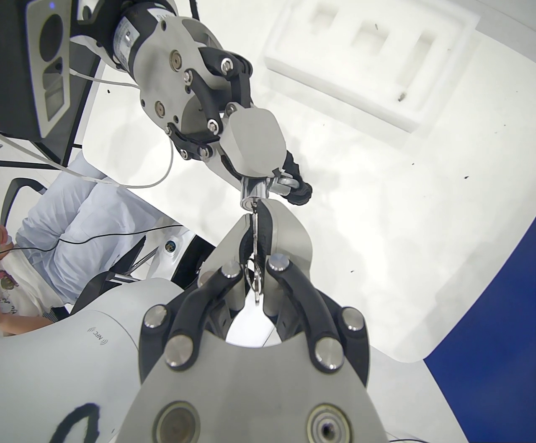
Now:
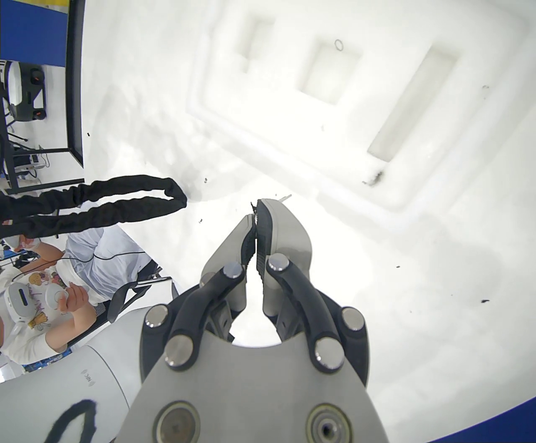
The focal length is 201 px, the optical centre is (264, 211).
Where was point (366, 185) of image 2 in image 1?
[394, 100]
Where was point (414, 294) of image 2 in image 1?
[424, 180]
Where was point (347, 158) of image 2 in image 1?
[384, 85]
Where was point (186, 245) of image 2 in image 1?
[222, 186]
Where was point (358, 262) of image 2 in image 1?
[385, 165]
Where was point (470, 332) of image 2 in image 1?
[461, 200]
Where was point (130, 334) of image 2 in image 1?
[140, 294]
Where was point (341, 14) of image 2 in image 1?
[377, 11]
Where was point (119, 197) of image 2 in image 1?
[138, 149]
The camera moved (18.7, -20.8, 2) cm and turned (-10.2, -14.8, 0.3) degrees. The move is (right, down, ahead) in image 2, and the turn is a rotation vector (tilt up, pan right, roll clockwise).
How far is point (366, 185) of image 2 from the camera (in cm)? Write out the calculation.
Same point in image 1: (394, 100)
Lens distortion: too large to triangulate
Depth ≈ 19.3 cm
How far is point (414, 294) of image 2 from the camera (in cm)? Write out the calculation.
Same point in image 1: (424, 180)
Lens distortion: too large to triangulate
Depth ≈ 22.6 cm
